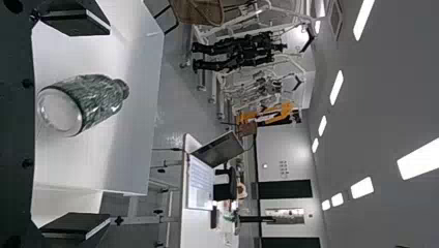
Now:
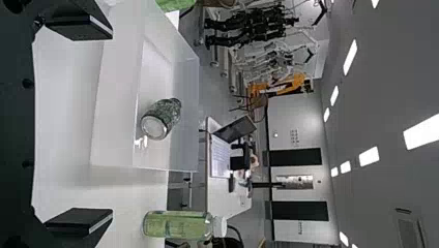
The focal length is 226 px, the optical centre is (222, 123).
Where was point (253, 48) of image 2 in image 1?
[241, 75]
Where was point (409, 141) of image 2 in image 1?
[404, 170]
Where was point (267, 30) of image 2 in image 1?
[256, 55]
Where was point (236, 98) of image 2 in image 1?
[224, 125]
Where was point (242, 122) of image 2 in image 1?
[227, 141]
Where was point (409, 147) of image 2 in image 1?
[405, 177]
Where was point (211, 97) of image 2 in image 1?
[197, 122]
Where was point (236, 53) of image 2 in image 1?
[225, 80]
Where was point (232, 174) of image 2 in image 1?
[215, 205]
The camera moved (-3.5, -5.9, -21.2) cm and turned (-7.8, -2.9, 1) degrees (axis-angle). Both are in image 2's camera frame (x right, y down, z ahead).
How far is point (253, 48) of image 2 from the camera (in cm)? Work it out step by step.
Same point in image 1: (241, 75)
Lens distortion: small
Corrected for the turn = (241, 75) rotated by (7.8, 2.9, -1) degrees = (252, 41)
Disparity in y = 41 - 48 = -7 px, too small to triangulate
Depth by eye ≈ 492.7 cm
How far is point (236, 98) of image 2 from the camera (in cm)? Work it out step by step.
Same point in image 1: (224, 125)
Lens distortion: small
Corrected for the turn = (224, 125) rotated by (7.8, 2.9, -1) degrees = (235, 94)
Disparity in y = 94 - 98 = -4 px, too small to triangulate
Depth by eye ≈ 514.0 cm
